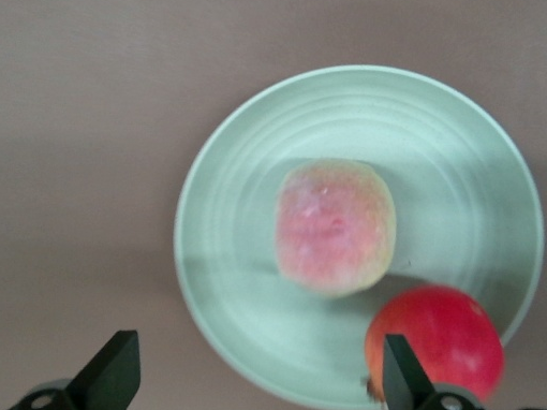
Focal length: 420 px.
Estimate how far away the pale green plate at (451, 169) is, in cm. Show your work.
Physical size: about 22.6 cm
Edge pixels: (194, 319), (516, 146)
Size in the image = sqrt((516 - 194)^2 + (319 - 146)^2) = 366 px
Depth = focal length * physical size / size in the image = 420 * 22.6 / 366 = 25.9 cm
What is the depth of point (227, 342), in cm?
28.4
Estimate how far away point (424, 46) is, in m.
0.256
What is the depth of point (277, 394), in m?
0.284
